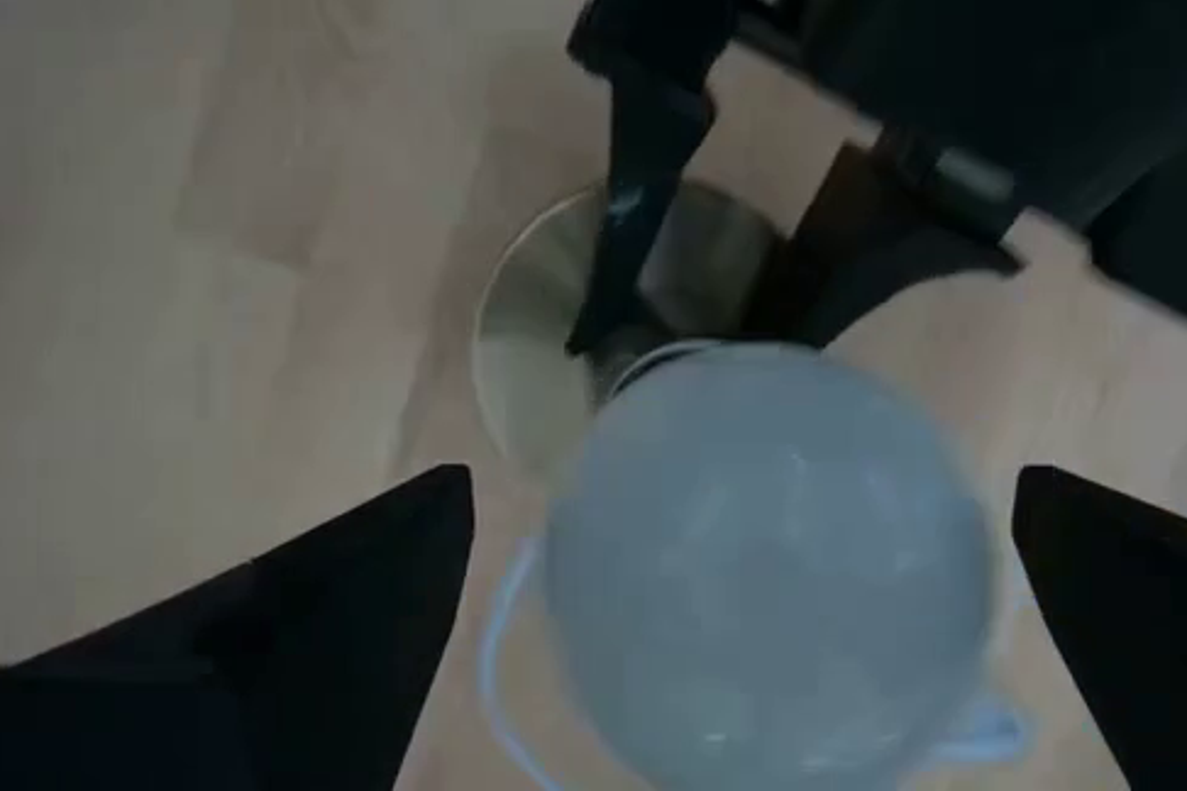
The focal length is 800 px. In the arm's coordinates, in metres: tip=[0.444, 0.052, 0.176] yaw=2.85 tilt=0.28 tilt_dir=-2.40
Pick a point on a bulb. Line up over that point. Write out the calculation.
Bulb: at (765, 560)
Spot straight below the gripper: (742, 491)
Error right in the picture ≈ -0.003 m
Error up in the picture ≈ -0.002 m
Picture right, in the arm's axes = (cos(yaw), sin(yaw)) = (cos(2.85), sin(2.85)) = (-0.958, 0.287)
Picture up, in the arm's axes = (-sin(yaw), cos(yaw)) = (-0.287, -0.958)
Move = error right × picture right + error up × picture up = -0.003 × (-0.958, 0.287) + (-0.002) × (-0.287, -0.958) = (0.003, 0.001) m
Target = tip + move = (0.444, 0.052) + (0.003, 0.001) = (0.447, 0.053) m
Length of the move = √(0.003² + 0.001²) = 0.003 m
Lined up to begin with (within 0.02 m)? 0.003 < 0.02, so yes
